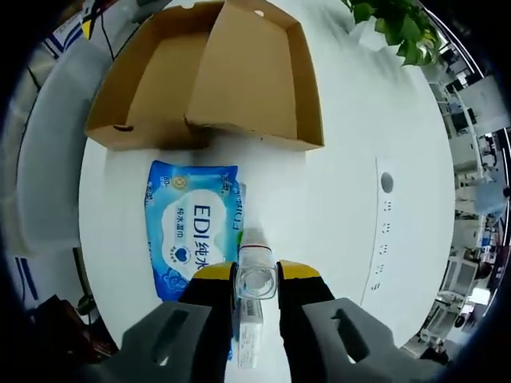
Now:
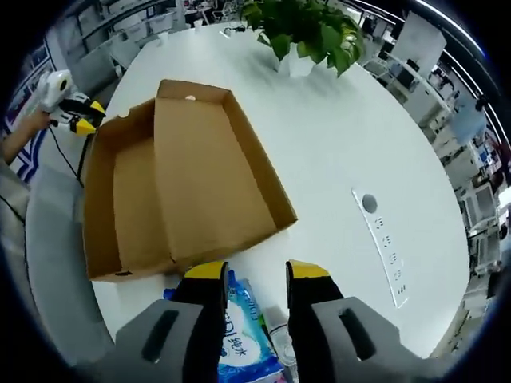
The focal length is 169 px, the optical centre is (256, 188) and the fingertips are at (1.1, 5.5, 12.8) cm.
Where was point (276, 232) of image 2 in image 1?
[294, 143]
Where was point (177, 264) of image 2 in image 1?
[187, 128]
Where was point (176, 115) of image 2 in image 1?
[241, 21]
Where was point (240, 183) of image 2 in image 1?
[280, 93]
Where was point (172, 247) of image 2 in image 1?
[189, 108]
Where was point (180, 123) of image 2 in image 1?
[242, 25]
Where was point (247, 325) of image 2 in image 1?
[224, 232]
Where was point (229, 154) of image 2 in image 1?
[279, 68]
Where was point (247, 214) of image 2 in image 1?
[275, 119]
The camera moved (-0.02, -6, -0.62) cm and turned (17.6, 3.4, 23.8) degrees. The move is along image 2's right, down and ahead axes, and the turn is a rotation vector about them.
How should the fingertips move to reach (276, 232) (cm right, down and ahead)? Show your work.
Same point in image 1: (294, 143)
Lens distortion: small
Without the rotation = (294, 143) rotated by (-17.6, -3.4, -23.8) degrees = (273, 186)
Parallax in y = 186 - 232 = -46 px
Pixels from centre = 186 - 188 = -2 px
Depth = (focal length * move down - pixels from centre * move ahead) / parallax = (169 * (-6) - (-2) * (-0.62)) / (-46) = (-1014 - 1.24) / (-46) = -1015.24 / (-46) = 22.1 cm
Right of the camera: about 2.7 cm
Down from the camera: about 5.9 cm
From the fingertips = (right, down, depth) - fingertips = (2.7, 5.9, 22.1) - (1.1, 5.5, 12.8) = (1.6, 0.4, 9.3) cm
Between the fingers? no
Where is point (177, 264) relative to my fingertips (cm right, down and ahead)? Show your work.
Same point in image 1: (187, 128)
Lens distortion: too large to triangulate
Depth by eye: about 14.7 cm
Right of the camera: about -8.1 cm
Down from the camera: about 7.8 cm
From the fingertips = (right, down, depth) - fingertips = (-8.1, 7.8, 14.7) - (1.1, 5.5, 12.8) = (-9.2, 2.3, 1.9) cm
Between the fingers? no
